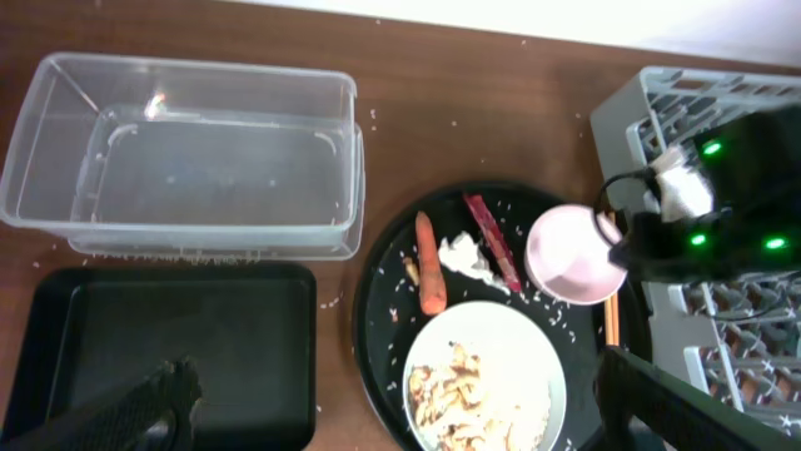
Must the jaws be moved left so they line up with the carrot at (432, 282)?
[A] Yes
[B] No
B
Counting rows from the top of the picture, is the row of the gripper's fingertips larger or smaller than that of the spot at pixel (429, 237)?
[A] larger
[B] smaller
A
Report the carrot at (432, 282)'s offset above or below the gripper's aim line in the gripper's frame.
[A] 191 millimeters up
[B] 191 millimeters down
B
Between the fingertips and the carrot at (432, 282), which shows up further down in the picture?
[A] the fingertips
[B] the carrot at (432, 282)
A
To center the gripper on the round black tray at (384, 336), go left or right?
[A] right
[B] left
B
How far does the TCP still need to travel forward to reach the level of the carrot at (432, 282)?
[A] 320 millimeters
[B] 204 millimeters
A
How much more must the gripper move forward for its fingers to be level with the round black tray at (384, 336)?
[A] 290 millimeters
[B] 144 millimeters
A
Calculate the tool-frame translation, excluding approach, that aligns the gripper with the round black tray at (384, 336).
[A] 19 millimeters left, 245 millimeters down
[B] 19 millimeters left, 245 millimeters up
A
